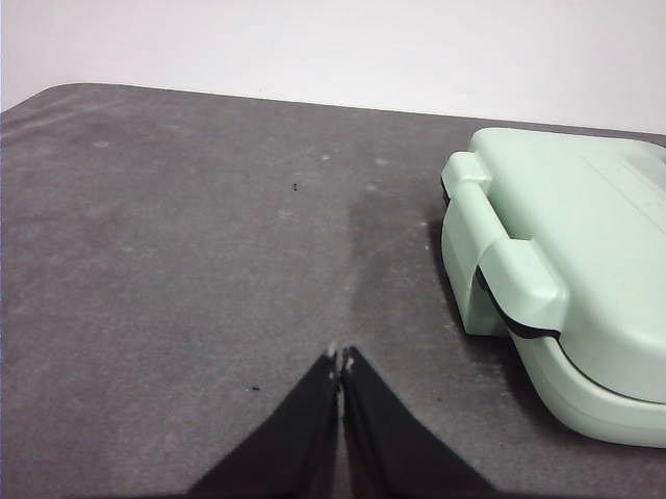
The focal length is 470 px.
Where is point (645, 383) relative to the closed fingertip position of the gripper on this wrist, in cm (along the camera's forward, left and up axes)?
(7.3, -12.5, -2.5)

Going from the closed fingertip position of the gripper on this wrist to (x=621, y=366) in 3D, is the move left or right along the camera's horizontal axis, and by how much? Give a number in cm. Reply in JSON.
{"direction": "right", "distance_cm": 11.5}

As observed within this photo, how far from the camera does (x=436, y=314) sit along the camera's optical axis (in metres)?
0.32

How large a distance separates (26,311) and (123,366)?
0.267 ft

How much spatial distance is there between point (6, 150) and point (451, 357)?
0.47 metres

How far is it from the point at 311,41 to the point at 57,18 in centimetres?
33.6

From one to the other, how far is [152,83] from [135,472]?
0.60 metres

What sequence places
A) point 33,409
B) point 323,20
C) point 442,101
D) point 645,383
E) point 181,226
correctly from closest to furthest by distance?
1. point 645,383
2. point 33,409
3. point 181,226
4. point 323,20
5. point 442,101

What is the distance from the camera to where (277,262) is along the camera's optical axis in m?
0.35

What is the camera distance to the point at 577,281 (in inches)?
8.65

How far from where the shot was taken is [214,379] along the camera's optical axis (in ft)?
0.85

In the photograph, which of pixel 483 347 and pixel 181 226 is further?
pixel 181 226

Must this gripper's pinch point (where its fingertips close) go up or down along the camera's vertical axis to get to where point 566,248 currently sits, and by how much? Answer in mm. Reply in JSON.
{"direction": "up", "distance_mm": 30}

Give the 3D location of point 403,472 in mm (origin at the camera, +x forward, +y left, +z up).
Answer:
(70, -9, -33)

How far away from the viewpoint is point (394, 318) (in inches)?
12.36

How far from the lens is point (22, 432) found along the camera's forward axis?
223mm

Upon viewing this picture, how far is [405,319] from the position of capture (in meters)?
0.31

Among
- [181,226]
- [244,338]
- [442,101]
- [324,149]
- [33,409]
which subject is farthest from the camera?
[442,101]

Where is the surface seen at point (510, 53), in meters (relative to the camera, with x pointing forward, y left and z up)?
(0.656, -0.234, 0.272)

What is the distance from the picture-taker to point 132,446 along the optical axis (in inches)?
8.77

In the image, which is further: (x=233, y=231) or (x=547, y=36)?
(x=547, y=36)

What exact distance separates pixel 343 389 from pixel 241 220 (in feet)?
1.01

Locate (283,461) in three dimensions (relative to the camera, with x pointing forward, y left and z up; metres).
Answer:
(0.073, 0.009, -0.033)

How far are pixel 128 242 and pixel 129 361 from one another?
0.12m

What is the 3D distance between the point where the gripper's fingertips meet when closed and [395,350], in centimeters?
17.2

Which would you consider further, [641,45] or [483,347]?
[641,45]

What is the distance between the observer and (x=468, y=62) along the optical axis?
662 millimetres
